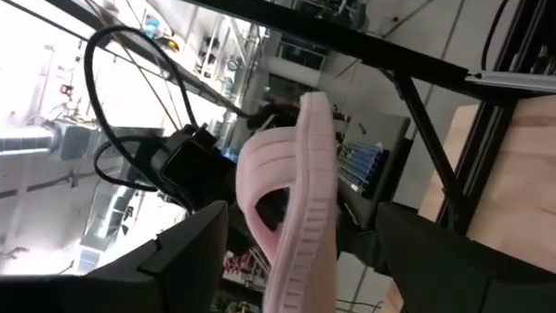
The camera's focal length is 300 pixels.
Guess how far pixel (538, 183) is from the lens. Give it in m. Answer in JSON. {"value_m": 0.463}
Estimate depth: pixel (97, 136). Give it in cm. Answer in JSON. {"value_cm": 262.2}
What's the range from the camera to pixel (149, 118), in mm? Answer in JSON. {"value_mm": 3575}
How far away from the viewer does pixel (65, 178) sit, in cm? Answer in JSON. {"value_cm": 285.1}
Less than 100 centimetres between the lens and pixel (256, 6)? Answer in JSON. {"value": true}
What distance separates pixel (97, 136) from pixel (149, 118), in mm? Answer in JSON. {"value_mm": 992}
